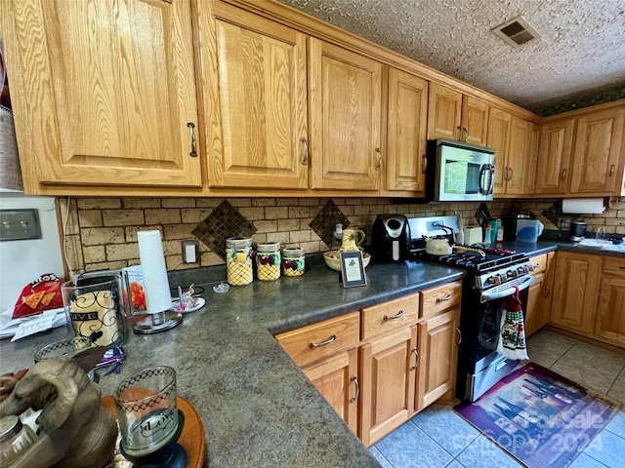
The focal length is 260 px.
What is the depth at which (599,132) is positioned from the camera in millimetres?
2312

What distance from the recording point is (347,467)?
1.39 feet

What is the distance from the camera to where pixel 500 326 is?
1.73 m

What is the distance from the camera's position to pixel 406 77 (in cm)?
157

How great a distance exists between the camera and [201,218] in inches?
54.9

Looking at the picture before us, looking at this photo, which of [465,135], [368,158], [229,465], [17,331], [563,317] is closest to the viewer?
[229,465]

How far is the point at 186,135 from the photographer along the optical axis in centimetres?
101

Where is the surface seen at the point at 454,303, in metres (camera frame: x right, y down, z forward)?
(0.88, 0.43, 1.57)

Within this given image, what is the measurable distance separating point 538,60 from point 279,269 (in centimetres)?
228

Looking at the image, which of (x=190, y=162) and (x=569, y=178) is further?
(x=569, y=178)

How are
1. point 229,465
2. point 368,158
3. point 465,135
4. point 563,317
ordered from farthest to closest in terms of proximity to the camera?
point 563,317 > point 465,135 > point 368,158 > point 229,465

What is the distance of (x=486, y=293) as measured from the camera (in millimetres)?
1543

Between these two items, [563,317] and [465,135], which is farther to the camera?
[563,317]

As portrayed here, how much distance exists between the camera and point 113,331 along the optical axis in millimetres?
807

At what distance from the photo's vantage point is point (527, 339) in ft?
7.96

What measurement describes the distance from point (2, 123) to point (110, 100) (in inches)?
11.9

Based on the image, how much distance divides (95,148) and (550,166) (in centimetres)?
362

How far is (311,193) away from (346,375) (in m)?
0.90

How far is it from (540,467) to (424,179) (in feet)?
5.49

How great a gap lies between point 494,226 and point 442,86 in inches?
61.2

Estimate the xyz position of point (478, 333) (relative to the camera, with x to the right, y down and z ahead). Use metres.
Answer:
(1.02, 0.62, 1.58)

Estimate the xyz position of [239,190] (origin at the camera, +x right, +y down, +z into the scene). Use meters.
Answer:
(-0.33, -0.20, 1.15)

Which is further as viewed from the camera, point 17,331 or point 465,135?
point 465,135
